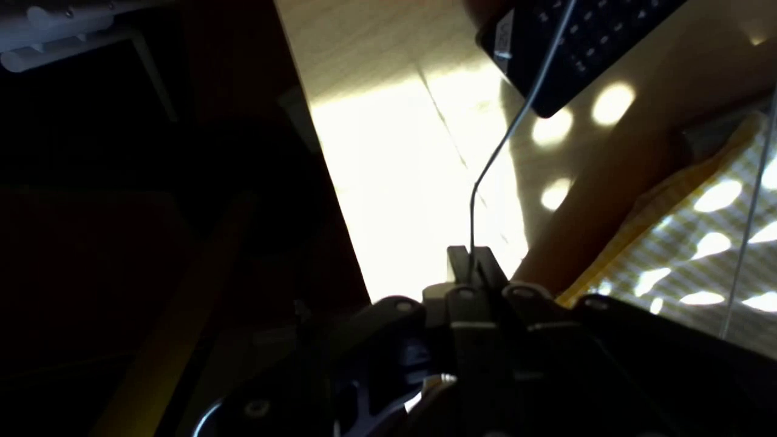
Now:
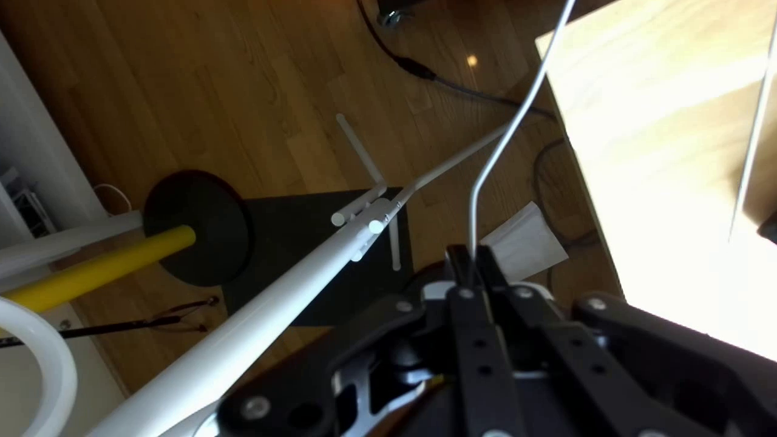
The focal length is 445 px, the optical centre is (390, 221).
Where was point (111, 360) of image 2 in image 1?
out of view
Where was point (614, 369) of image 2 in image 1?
on the gripper
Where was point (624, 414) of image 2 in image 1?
on the gripper
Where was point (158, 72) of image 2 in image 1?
out of view
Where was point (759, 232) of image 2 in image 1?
[476, 41]
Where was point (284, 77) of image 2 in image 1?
out of view
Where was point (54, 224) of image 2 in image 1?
out of view
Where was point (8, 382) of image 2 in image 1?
out of view
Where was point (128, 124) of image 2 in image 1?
out of view
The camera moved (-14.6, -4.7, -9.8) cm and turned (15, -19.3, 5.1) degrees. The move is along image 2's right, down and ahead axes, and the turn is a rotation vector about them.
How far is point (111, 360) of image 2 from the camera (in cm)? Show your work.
Same point in image 1: out of view, so can't triangulate
Estimated depth ≈ 155.9 cm
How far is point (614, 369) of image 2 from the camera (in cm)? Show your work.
Same point in image 1: it moves with the camera, so can't triangulate
Estimated depth ≈ 8.9 cm
